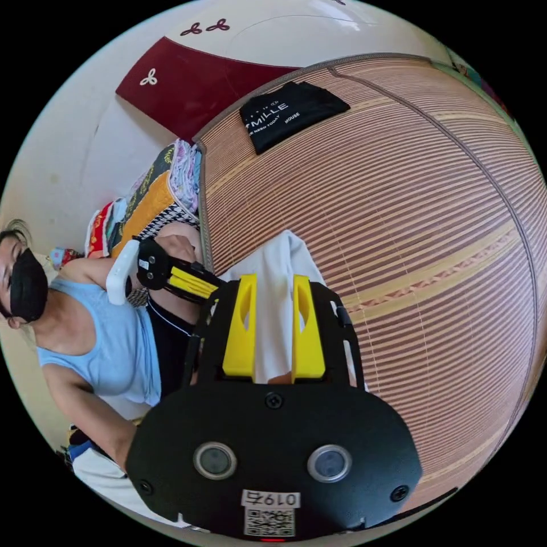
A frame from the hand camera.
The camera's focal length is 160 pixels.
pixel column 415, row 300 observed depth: 19.3cm
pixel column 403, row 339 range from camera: 19.3cm
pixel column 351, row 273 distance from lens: 26.3cm
